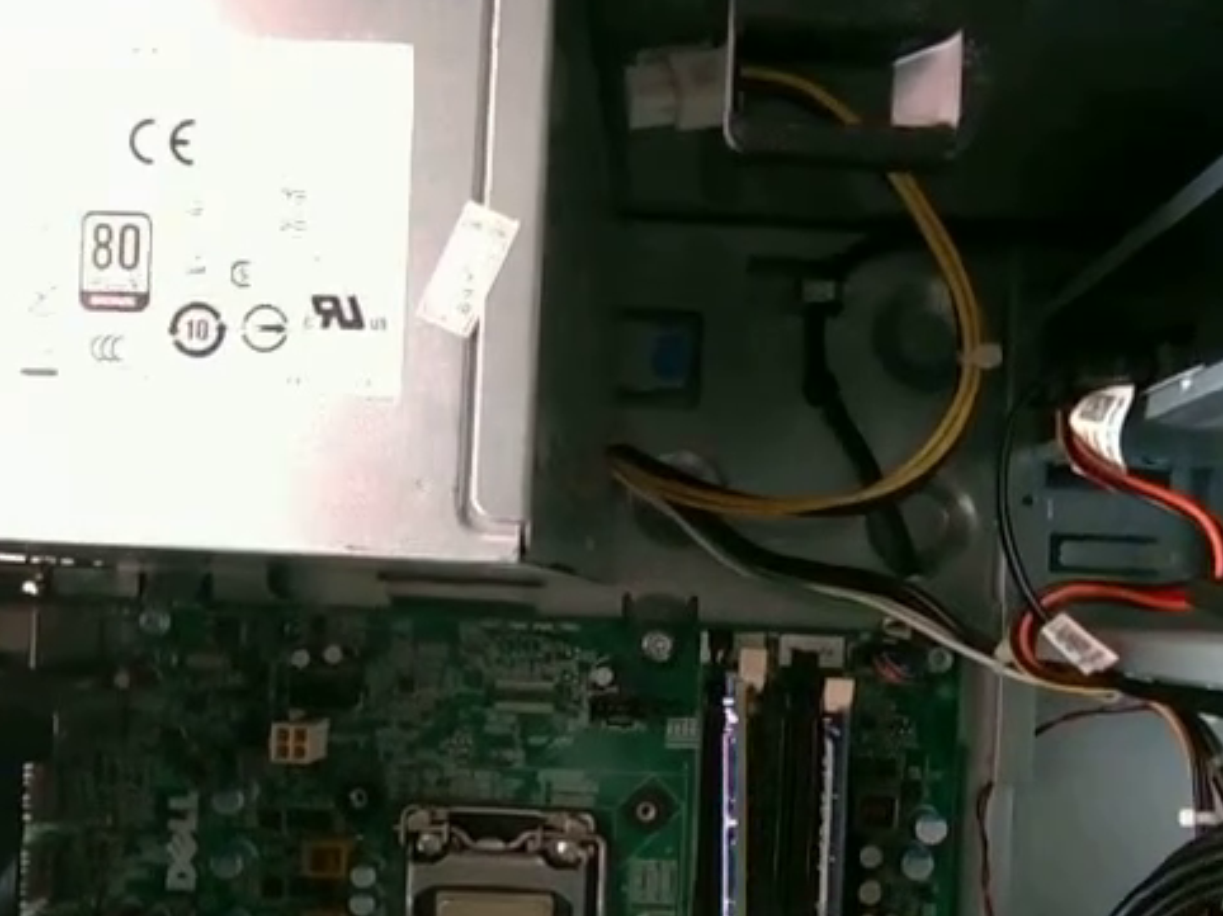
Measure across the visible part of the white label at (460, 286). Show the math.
Actual size ≈ 1.5 cm
Edge pixels: (442, 328), (492, 212)
Size in the image = √((492 − 442)² + (328 − 212)²) = 126 px
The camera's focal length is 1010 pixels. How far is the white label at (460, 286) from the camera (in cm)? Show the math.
Distance = focal length × actual size / size in the image = 1010 × 1.5 / 126 = 12.0 cm
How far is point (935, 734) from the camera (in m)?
0.262
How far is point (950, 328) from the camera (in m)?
0.270
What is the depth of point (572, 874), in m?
0.257
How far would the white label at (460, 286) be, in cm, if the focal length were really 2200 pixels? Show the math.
Distance = focal length × actual size / size in the image = 2200 × 1.5 / 126 = 26.2 cm
